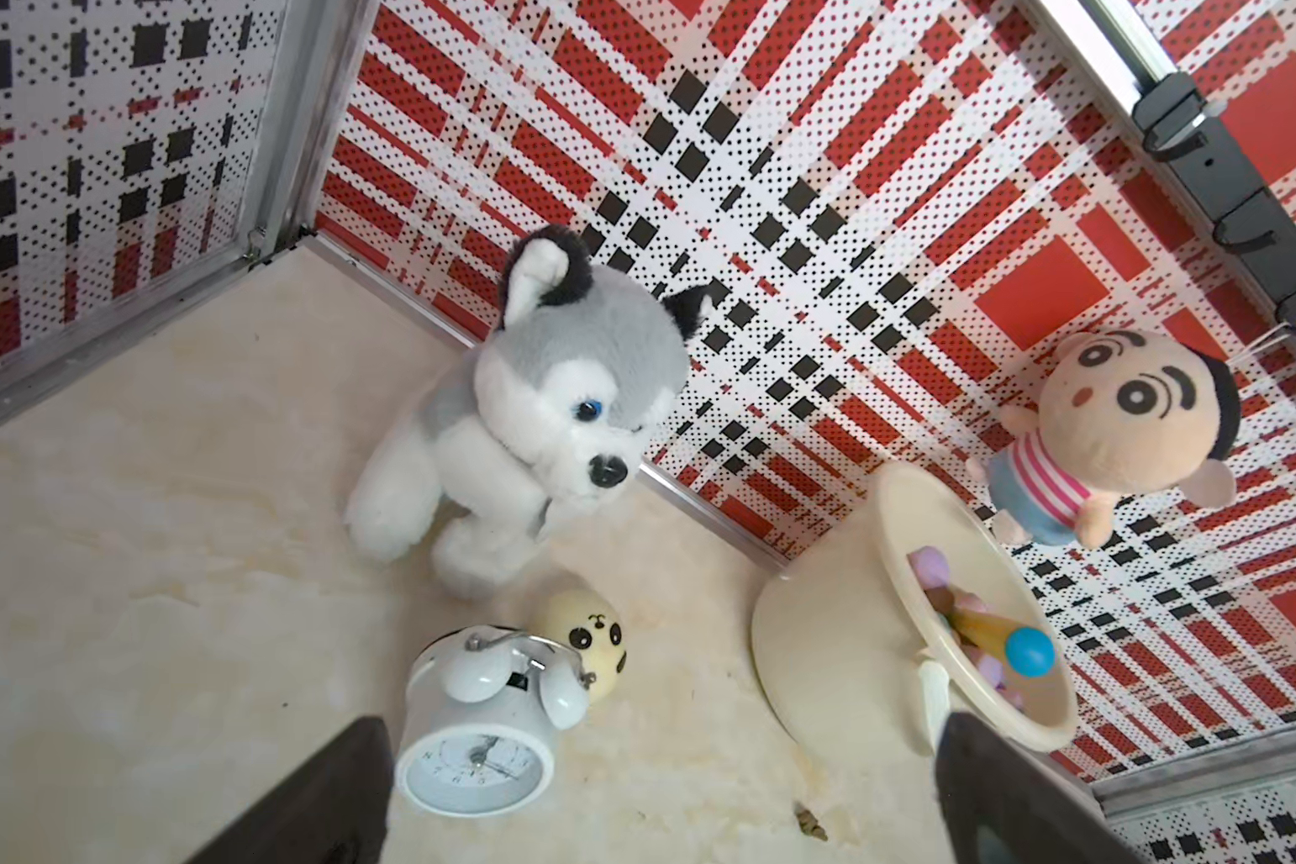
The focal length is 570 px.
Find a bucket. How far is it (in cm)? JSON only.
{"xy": [863, 666], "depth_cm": 40.7}
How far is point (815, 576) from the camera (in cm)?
46.3
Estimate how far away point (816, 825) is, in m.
0.44
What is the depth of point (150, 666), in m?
0.26
